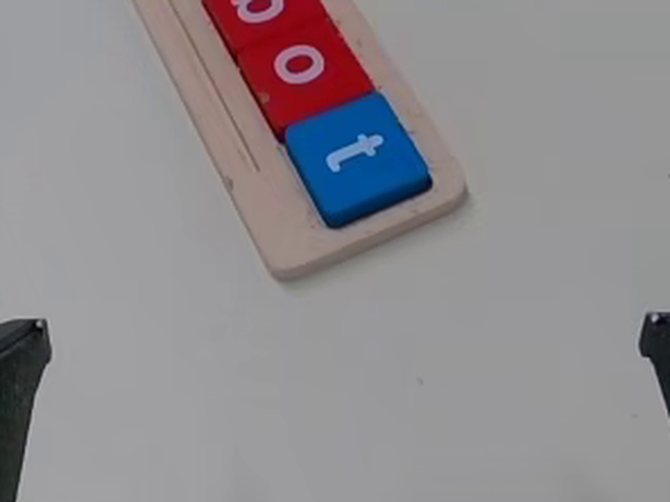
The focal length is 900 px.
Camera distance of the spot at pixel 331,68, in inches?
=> Roughly 10.7 in
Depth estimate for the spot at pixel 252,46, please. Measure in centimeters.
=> Roughly 27.5 cm
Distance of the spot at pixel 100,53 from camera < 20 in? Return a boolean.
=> True
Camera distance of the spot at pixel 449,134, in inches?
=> Roughly 10.7 in
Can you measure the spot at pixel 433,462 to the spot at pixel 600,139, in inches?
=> Roughly 4.4 in
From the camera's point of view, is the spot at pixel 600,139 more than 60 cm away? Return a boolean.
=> False
